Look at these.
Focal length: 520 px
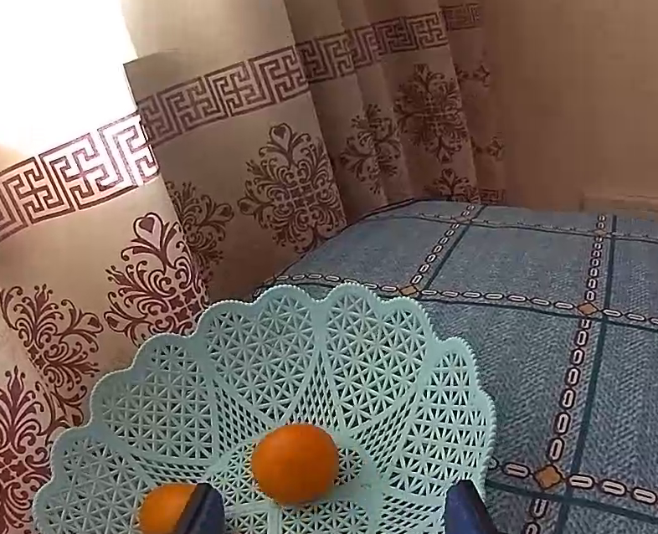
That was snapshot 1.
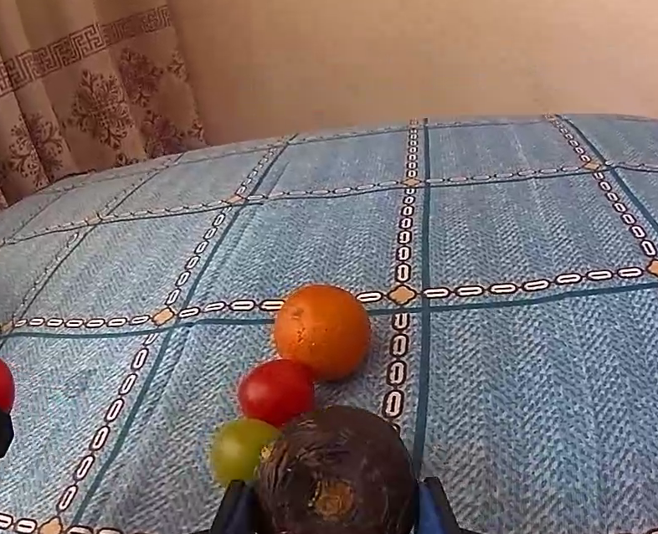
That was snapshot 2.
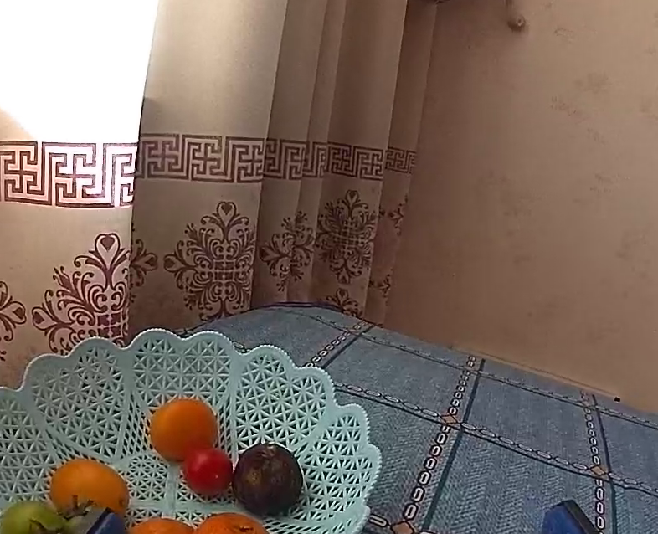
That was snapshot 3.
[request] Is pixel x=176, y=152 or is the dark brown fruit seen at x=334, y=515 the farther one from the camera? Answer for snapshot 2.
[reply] Pixel x=176, y=152
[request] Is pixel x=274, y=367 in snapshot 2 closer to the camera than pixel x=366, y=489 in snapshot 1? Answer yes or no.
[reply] Yes
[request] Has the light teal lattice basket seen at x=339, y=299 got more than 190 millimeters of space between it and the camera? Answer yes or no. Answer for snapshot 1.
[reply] Yes
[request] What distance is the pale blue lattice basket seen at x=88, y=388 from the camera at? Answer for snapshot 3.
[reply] 296 millimeters
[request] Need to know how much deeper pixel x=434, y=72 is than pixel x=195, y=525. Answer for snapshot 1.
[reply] 579 millimeters
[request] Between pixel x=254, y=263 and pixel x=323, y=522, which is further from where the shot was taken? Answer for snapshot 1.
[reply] Pixel x=254, y=263
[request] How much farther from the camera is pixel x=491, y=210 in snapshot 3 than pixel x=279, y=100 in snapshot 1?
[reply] 607 millimeters
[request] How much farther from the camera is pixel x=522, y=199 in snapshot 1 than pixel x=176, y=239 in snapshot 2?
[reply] 730 millimeters
